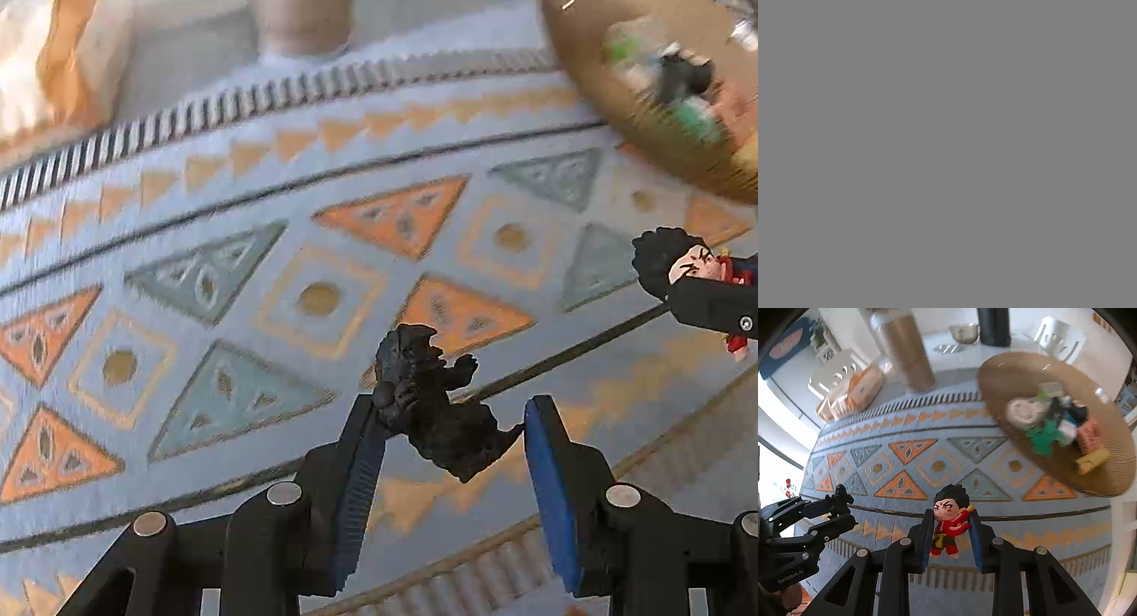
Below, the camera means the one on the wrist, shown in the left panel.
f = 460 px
pixel x=180, y=330 depth estimate - 0.19 meters
pixel x=548, y=436 camera distance - 0.10 meters
measured depth of the patterned cloth near x=231, y=270 - 0.21 meters
direct distance pixel x=548, y=436–the patterned cloth near x=231, y=270 - 0.16 meters
depth reading for pixel x=138, y=491 - 0.16 meters
pixel x=84, y=278 depth - 0.20 meters
distance from camera to pixel x=751, y=55 - 0.26 meters
